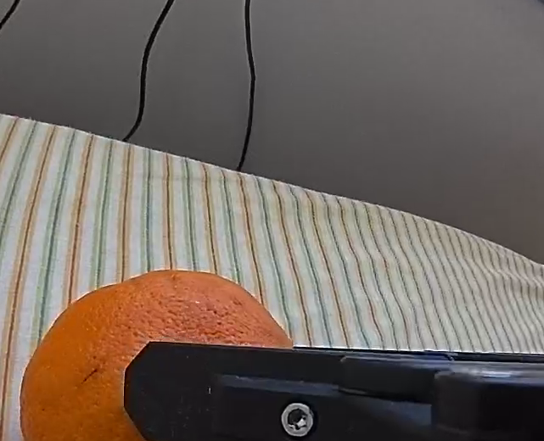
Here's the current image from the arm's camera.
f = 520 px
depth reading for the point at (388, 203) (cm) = 51
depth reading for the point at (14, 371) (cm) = 14
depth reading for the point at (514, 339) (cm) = 28
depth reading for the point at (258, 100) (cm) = 42
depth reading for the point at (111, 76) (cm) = 36
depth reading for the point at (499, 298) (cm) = 30
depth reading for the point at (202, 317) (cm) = 11
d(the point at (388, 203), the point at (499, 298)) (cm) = 22
